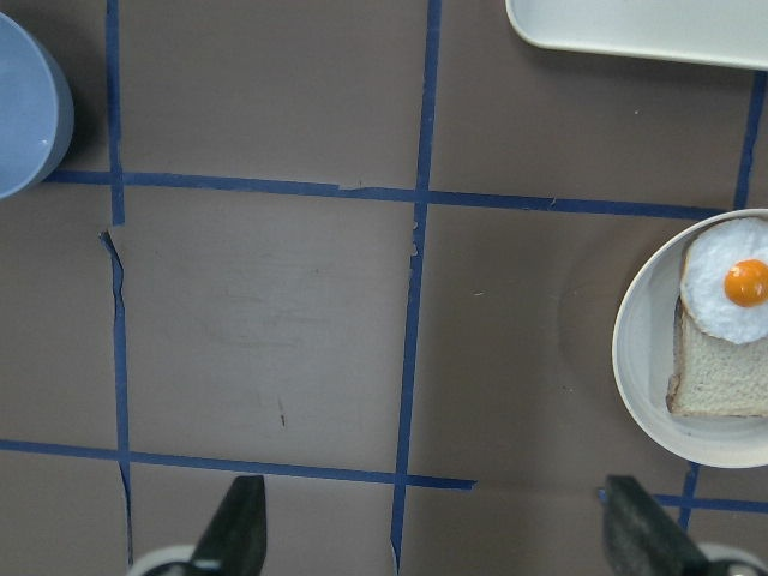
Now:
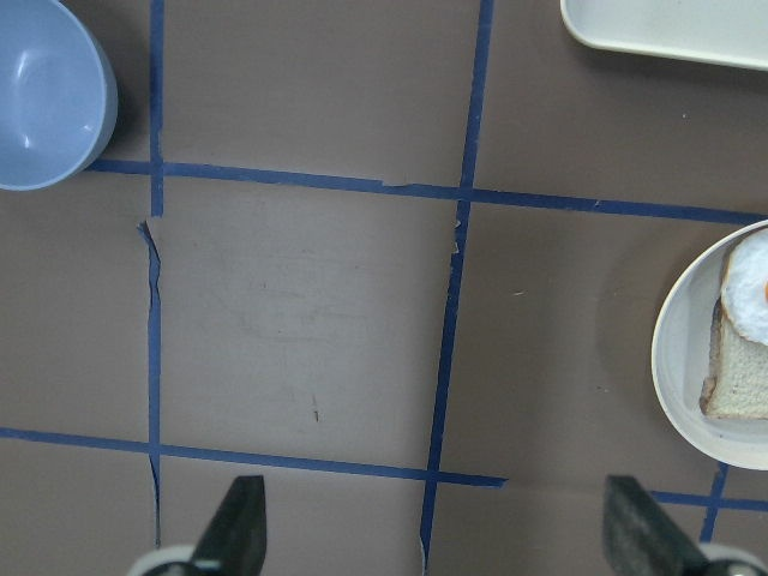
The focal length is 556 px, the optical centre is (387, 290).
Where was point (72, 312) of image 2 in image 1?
[39, 322]
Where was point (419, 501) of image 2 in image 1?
[388, 504]
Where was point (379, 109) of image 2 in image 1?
[333, 114]
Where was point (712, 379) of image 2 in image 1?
[676, 377]
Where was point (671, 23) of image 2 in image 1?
[620, 20]
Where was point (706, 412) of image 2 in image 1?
[672, 410]
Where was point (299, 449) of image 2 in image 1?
[266, 454]
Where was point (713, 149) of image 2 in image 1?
[668, 145]
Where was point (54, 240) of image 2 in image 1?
[19, 251]
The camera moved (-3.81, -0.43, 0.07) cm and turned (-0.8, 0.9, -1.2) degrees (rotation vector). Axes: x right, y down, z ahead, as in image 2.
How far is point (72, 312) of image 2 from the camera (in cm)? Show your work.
Match in image 1: (39, 322)
Lens distortion: small
Corrected for the turn = (39, 322) rotated by (0.8, -0.9, 1.2) degrees = (26, 307)
Parallax in x = 26 - 72 = -46 px
Pixels from centre = 26 - 387 = -361 px
Depth = (focal length × move right - pixels from centre × move ahead) / parallax = (556 × (-3.81) - (-361) × 0.07) / (-46) = (-2118.36 - (-25.27)) / (-46) = -2093.09 / (-46) = 45.5 cm
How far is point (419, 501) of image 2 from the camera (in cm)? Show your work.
Match in image 1: (388, 504)
Lens distortion: small
Corrected for the turn = (388, 504) rotated by (0.8, -0.9, 1.2) degrees = (375, 495)
Parallax in x = 375 - 419 = -44 px
Pixels from centre = 375 - 387 = -12 px
Depth = (focal length × move right - pixels from centre × move ahead) / parallax = (556 × (-3.81) - (-12) × 0.07) / (-44) = (-2118.36 - (-0.84)) / (-44) = -2117.52 / (-44) = 48.1 cm
